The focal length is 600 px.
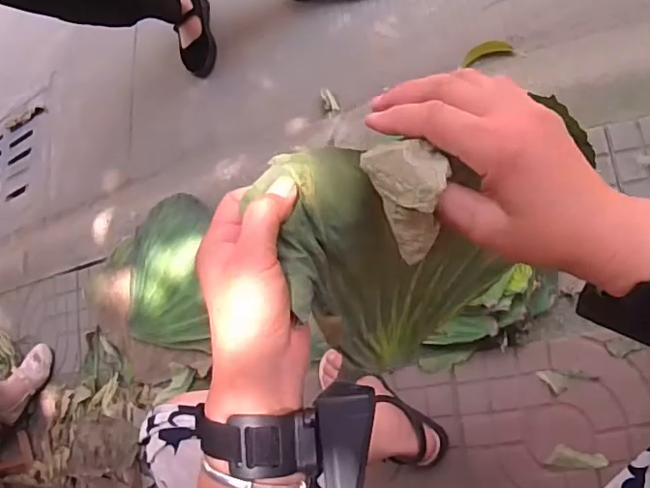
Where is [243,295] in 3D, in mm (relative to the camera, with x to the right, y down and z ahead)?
(-44, 28, 320)

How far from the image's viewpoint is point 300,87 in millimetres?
1194

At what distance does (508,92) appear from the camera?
0.30 meters

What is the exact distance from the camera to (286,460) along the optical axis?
0.32 metres

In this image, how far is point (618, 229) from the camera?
273mm

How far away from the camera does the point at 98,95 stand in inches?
60.68

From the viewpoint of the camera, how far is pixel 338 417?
1.067ft

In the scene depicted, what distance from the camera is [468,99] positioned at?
0.30m

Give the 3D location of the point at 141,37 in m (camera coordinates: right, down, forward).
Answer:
(-0.504, -0.550, 1.480)

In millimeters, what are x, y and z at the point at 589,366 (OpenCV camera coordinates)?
(368, 171, 763)

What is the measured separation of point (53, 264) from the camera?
4.675 feet

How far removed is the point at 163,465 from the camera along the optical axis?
0.48 metres
